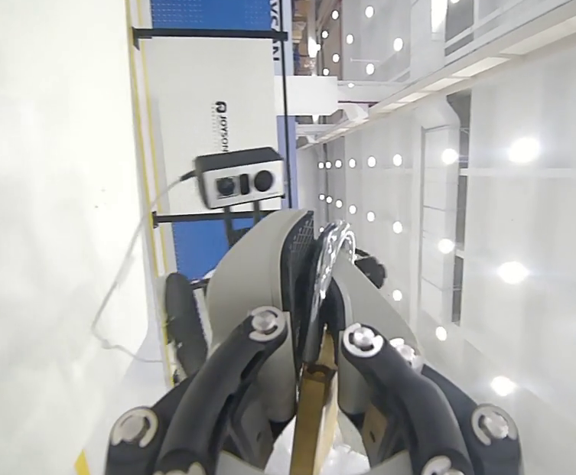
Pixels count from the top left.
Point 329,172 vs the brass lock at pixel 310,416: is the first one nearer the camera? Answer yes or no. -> no
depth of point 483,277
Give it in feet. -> 14.7 feet.
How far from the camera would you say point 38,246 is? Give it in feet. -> That's 1.1 feet.
